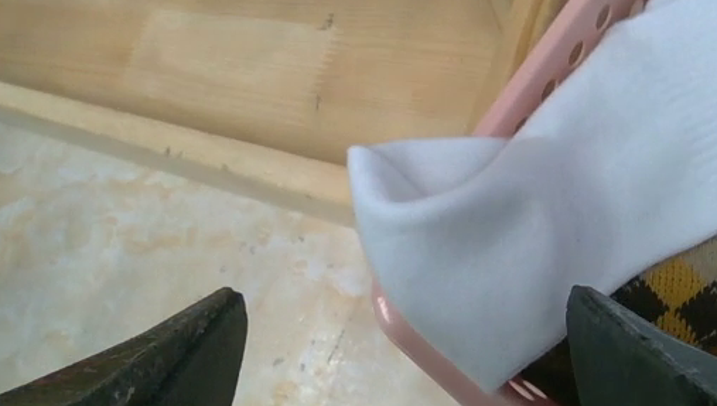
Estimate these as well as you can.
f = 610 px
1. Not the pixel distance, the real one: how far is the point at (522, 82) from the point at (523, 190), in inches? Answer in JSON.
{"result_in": 1.6}
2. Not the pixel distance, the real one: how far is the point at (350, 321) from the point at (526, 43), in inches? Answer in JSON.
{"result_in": 5.5}
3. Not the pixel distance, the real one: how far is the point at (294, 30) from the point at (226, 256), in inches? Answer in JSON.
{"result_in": 5.0}
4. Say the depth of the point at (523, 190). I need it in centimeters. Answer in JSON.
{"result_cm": 15.4}
